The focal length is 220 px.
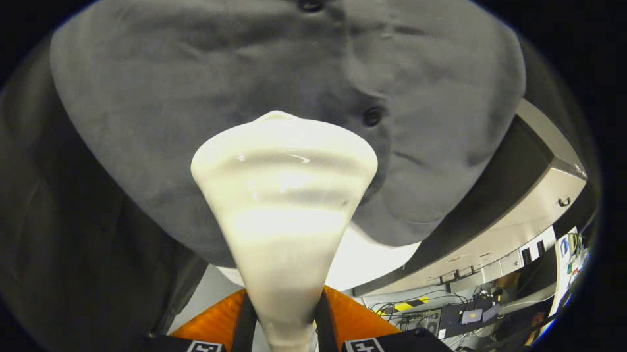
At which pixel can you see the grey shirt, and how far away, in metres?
(226,77), 0.119 metres

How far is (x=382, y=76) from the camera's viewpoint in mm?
124

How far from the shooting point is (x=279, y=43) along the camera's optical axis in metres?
0.107

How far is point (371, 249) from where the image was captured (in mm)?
284

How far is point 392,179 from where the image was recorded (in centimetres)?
18.9

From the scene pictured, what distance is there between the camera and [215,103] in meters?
0.129

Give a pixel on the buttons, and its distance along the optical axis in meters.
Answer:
(372, 116), 0.139 meters

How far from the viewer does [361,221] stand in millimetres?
234

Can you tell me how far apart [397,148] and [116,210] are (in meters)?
0.912

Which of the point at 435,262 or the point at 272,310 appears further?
the point at 435,262

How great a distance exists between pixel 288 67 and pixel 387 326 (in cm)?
17.4

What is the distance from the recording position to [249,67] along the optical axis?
0.383ft

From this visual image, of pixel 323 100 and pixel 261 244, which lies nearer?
pixel 261 244

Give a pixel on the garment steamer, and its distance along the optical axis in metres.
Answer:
(282,222), 0.110 metres

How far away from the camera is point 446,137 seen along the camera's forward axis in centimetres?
16.4

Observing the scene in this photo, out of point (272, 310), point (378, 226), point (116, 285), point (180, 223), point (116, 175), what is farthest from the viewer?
point (116, 285)

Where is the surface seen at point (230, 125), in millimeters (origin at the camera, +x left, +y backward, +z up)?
(58, -144, 43)

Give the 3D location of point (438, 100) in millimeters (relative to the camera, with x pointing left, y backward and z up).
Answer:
(-101, -142, 72)

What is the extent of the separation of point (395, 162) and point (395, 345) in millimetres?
155

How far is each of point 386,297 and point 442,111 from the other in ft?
4.548
